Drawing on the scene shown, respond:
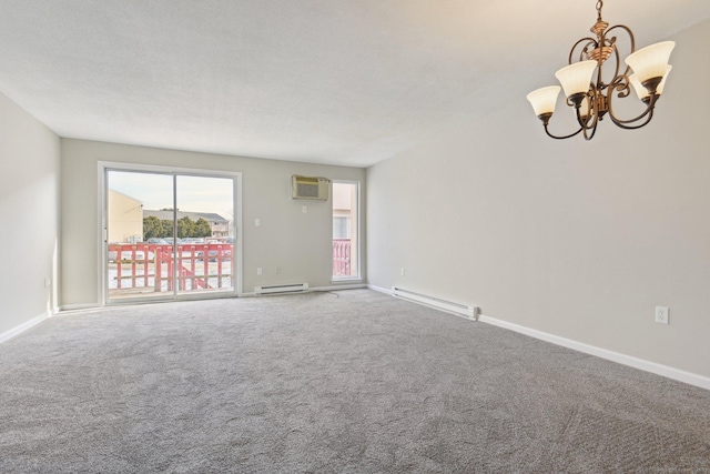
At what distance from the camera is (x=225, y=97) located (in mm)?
3303

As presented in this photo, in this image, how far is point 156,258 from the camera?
5.33 m

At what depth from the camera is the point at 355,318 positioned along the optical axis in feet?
13.7

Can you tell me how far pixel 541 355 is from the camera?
2.87 metres

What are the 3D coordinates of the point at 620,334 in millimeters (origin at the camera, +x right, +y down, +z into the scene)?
(2121, 779, 2711)

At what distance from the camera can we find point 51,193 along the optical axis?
4312 millimetres

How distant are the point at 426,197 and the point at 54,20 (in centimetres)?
414

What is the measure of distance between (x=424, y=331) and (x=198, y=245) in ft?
13.0

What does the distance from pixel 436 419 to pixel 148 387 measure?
1.88 metres

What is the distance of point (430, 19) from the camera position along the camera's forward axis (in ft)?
6.95

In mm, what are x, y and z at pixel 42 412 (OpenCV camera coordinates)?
(-1796, 1008, 1953)

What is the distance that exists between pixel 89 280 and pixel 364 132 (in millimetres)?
4372

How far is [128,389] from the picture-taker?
7.41 feet

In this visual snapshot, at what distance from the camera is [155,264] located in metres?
5.33

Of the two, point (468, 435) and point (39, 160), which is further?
point (39, 160)

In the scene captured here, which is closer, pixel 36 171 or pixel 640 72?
pixel 640 72

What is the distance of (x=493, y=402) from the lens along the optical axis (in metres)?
2.06

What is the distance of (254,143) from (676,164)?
15.1ft

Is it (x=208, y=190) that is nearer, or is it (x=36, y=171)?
(x=36, y=171)

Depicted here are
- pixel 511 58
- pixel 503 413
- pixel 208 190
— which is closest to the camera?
pixel 503 413

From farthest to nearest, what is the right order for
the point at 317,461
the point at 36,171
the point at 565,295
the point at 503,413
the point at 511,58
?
the point at 36,171 > the point at 565,295 > the point at 511,58 > the point at 503,413 > the point at 317,461

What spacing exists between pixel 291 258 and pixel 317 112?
3011 mm

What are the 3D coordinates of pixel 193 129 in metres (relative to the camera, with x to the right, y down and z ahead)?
(-2.03, -1.35, 4.27)
